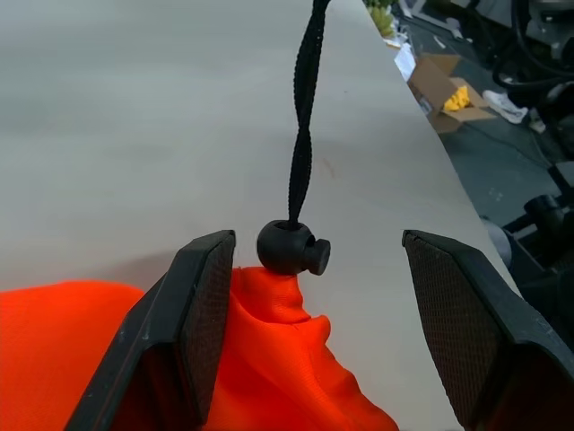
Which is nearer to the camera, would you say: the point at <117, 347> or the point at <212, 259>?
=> The point at <117, 347>.
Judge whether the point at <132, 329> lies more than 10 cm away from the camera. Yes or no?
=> No.
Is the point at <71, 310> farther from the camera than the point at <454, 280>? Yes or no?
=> Yes.
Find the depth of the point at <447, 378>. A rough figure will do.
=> ~8 cm.
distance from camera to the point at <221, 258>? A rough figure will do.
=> ~9 cm.
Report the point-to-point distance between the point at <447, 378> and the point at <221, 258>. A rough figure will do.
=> ~6 cm.
